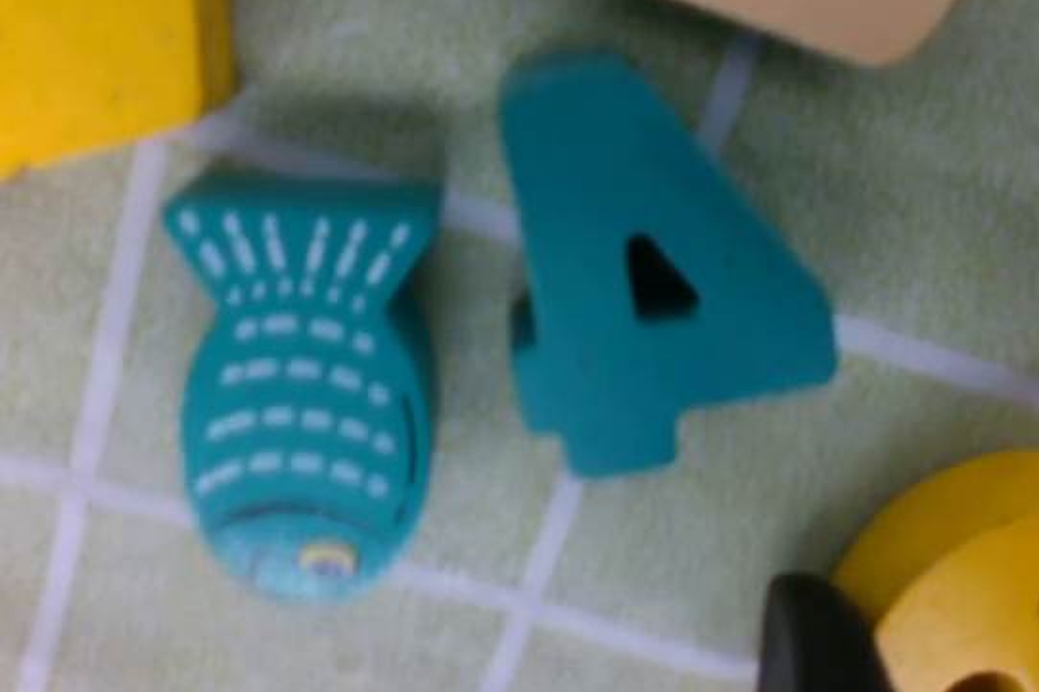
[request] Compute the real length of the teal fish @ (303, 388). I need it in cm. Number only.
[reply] 4.4
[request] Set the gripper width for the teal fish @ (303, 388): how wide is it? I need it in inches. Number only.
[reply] 1.0
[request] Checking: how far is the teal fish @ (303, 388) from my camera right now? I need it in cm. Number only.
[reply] 11.7
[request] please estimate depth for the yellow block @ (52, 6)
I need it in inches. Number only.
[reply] 4.0
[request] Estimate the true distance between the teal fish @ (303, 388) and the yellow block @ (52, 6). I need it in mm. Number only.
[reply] 42
